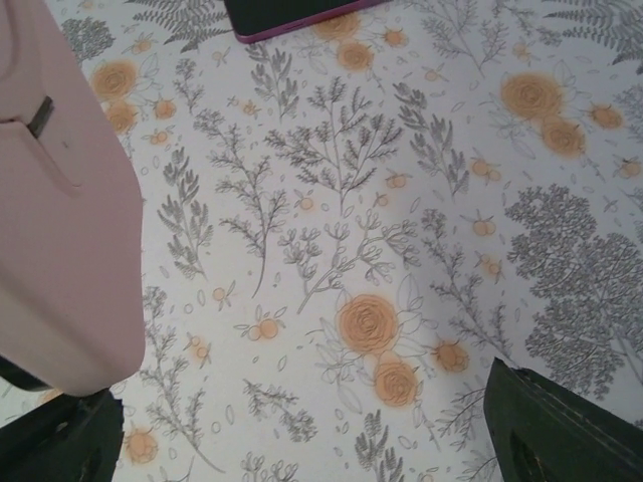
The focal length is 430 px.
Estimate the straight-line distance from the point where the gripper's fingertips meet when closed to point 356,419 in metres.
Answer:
0.188

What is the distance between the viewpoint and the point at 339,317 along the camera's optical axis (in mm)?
287

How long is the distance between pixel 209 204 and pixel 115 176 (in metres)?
0.214

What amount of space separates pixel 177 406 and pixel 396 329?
0.490 ft

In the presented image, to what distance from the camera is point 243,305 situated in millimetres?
291

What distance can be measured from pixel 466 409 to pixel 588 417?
21.3 centimetres

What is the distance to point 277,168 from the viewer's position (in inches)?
12.84

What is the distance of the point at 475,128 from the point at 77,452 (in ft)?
1.078

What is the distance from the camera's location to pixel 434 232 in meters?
0.306

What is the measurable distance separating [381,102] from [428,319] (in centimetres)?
17.3

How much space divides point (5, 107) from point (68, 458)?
0.062 m

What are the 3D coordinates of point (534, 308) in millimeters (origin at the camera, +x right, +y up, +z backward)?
(139, -44, -286)

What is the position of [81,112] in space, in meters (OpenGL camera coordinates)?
(-0.057, 0.030, -0.099)

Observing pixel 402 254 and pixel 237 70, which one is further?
pixel 237 70

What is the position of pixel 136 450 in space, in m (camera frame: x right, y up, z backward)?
(-0.116, -0.131, -0.262)

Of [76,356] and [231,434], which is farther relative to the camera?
[231,434]

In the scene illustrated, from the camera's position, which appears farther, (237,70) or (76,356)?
(237,70)

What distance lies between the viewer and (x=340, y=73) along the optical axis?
35.4 cm

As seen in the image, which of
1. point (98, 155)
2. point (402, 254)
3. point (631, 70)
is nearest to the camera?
point (98, 155)

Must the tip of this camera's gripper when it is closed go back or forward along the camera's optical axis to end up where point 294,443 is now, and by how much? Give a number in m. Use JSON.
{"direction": "forward", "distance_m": 0.167}

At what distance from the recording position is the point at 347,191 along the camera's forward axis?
0.318 m

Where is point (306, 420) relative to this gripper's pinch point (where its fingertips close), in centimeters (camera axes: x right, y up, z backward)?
(-0.7, -7.7, -17.1)

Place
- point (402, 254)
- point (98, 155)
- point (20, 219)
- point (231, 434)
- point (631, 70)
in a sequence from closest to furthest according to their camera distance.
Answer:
point (20, 219) < point (98, 155) < point (231, 434) < point (402, 254) < point (631, 70)

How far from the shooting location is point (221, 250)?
0.305m

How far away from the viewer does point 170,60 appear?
1.195 feet

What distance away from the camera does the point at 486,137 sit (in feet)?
1.085

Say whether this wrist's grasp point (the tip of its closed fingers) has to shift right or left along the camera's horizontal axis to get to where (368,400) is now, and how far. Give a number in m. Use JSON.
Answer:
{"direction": "right", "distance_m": 0.031}
